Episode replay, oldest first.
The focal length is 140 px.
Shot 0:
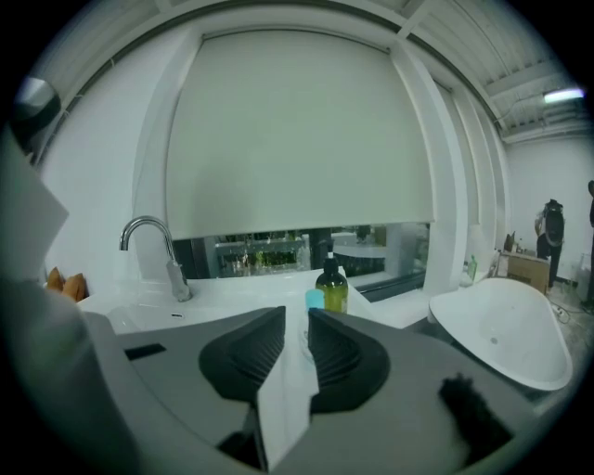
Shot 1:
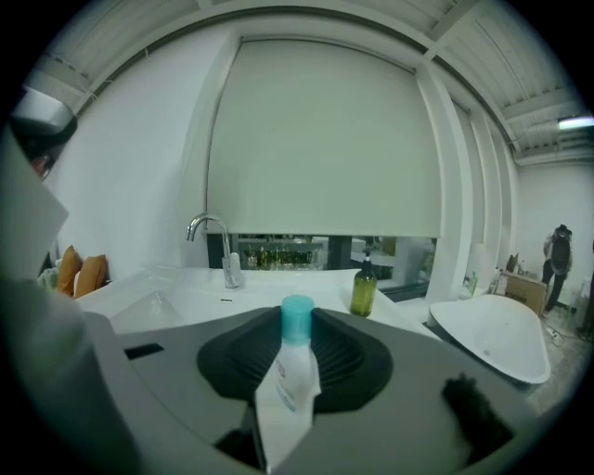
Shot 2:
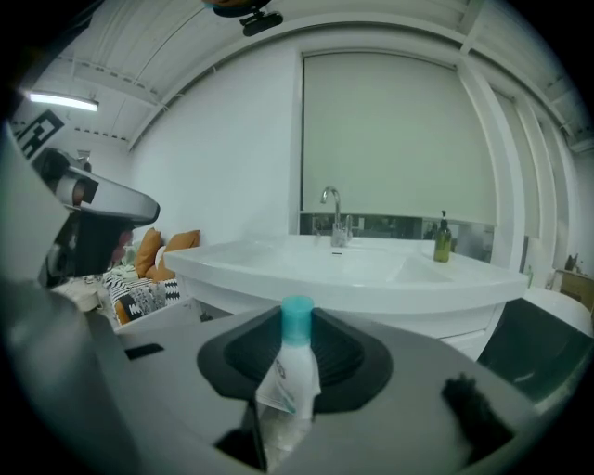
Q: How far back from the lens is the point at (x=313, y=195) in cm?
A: 85.2
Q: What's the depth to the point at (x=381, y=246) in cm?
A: 58.3
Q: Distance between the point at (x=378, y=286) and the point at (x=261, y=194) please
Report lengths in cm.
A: 73.7
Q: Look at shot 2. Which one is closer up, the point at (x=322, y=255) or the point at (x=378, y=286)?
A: point at (x=378, y=286)
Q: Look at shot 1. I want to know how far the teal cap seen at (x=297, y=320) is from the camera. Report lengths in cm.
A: 9.7
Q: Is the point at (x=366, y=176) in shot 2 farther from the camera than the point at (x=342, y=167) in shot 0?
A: Yes.
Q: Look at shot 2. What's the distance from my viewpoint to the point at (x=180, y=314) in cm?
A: 31.5
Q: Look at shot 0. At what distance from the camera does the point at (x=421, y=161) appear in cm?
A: 64.3
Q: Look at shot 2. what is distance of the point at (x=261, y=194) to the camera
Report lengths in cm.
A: 75.5
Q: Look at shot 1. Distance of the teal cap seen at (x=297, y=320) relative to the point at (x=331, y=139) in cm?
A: 79.7
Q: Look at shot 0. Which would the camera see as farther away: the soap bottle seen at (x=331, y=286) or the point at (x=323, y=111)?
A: point at (x=323, y=111)
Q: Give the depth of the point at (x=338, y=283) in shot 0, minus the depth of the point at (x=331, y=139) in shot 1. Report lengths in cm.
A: -39.9
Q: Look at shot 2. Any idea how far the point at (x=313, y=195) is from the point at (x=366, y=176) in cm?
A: 34.2
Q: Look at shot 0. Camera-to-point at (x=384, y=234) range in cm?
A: 127.6
